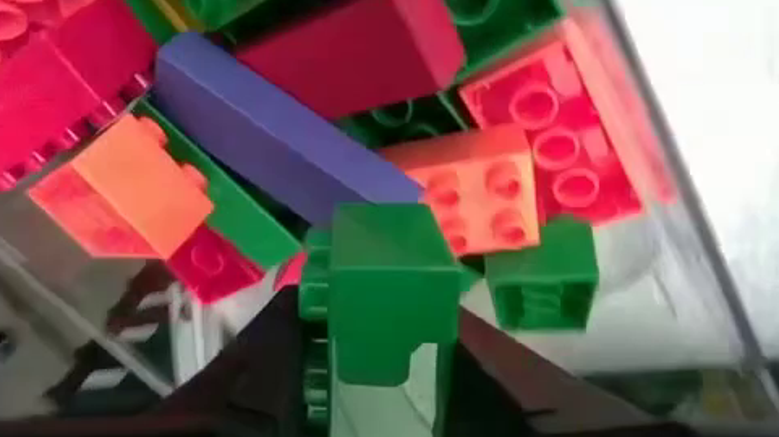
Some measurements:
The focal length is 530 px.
- Flicking between left and right images of a stereo camera here, which would appear to jump less: the green block near x=383, y=305 or the purple block near x=274, y=141?
- The purple block
- Would pulling the dark red block near x=355, y=39 toward the orange block near x=128, y=185 mean dragging it to the left in the image?
- Yes
- After rotating the frame by 180°, which direction from the orange block near x=128, y=185, left or right, would you look to find the dark red block near x=355, y=39?
- Left
